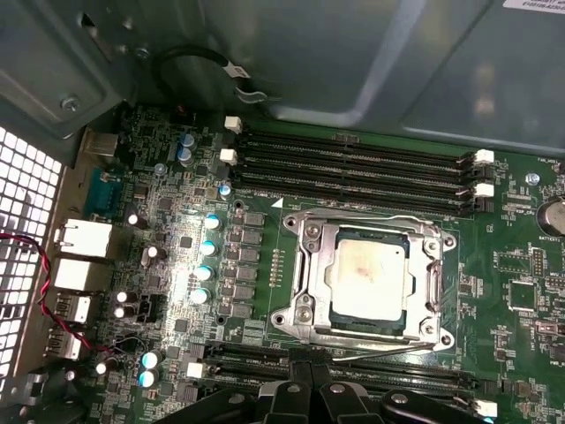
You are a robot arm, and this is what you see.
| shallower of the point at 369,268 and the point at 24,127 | the point at 24,127 |
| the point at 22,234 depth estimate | 14.9 cm |
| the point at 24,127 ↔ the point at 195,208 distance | 9.0 cm |
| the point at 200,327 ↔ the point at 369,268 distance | 9.9 cm |
